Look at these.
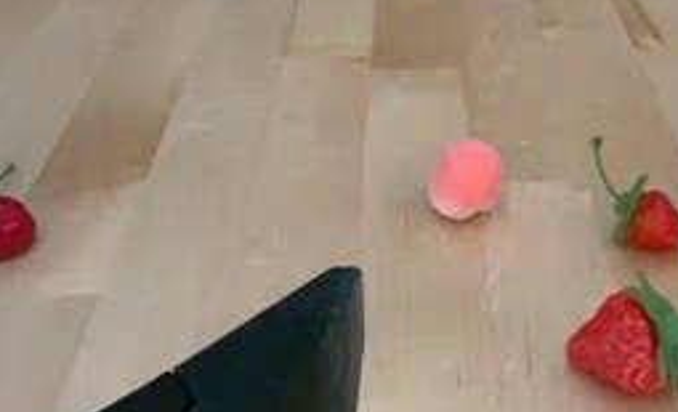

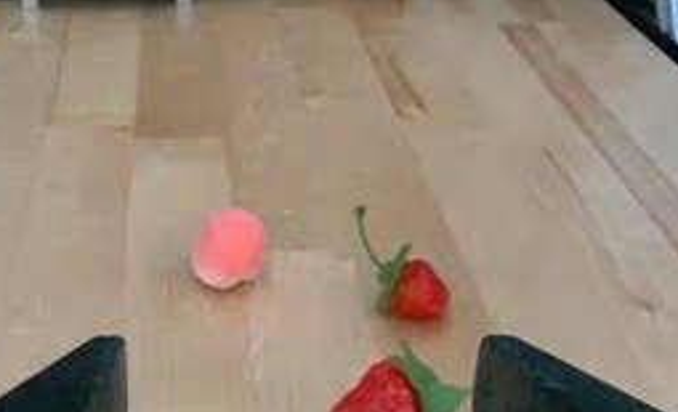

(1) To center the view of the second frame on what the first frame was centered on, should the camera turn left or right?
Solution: Left.
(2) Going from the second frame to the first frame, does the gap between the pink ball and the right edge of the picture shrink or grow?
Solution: Shrink.
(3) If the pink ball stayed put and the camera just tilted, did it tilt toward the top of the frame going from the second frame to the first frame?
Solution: No.
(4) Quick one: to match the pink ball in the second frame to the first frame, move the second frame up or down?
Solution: Up.
